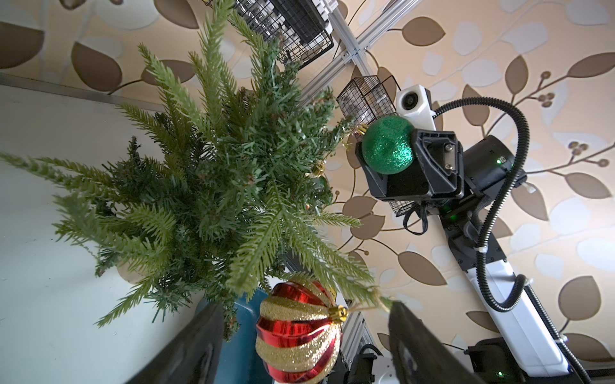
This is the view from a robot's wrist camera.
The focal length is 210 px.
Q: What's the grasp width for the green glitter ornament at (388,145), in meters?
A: 0.051 metres
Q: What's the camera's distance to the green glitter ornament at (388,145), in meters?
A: 0.229 metres
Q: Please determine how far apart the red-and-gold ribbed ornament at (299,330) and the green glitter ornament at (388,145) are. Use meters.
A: 0.183 metres
